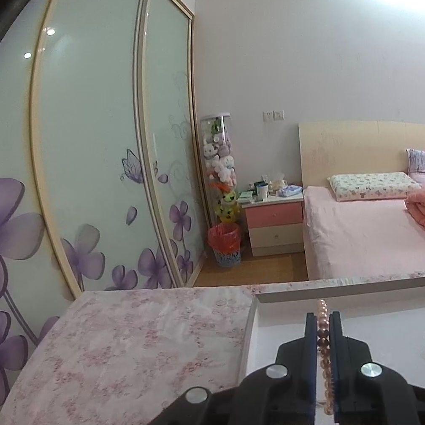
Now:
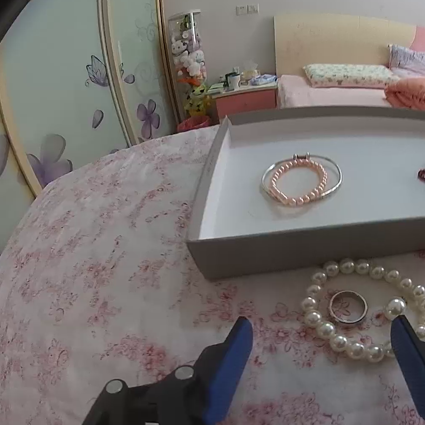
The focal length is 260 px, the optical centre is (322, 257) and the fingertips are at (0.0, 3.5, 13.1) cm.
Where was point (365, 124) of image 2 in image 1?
[382, 301]
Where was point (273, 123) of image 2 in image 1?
[299, 303]
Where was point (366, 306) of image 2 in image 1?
out of view
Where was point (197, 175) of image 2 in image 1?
[232, 354]
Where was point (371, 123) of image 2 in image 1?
[388, 299]
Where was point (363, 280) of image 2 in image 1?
out of view
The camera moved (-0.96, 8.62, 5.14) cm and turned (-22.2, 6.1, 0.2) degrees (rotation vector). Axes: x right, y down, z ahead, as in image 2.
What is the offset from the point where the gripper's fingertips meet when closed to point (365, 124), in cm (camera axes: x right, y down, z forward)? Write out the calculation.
In image 1: (382, 301)
Lens distortion: too large to triangulate
Depth ≈ 28.8 cm
Right of the camera ≈ 5.2 cm
Down from the camera ≈ -16.4 cm
From the fingertips = (right, down, depth) - fingertips = (5.2, -16.4, 28.8) - (0.0, 3.5, 13.1) = (5.2, -19.9, 15.7) cm
Between the fingers? no
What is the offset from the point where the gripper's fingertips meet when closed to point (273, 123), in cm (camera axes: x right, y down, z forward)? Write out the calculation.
In image 1: (299, 303)
Lens distortion: too large to triangulate
Depth ≈ 26.8 cm
Right of the camera ≈ -5.7 cm
Down from the camera ≈ -15.4 cm
From the fingertips = (right, down, depth) - fingertips = (-5.7, -15.4, 26.8) - (0.0, 3.5, 13.1) = (-5.7, -18.9, 13.7) cm
Between the fingers? no
